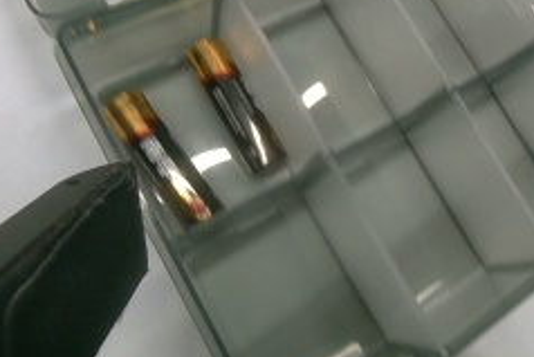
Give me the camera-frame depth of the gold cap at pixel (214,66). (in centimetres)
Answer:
16.4 cm
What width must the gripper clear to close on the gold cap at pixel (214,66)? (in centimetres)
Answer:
1.3 cm
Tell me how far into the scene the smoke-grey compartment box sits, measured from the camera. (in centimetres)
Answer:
19.9 cm
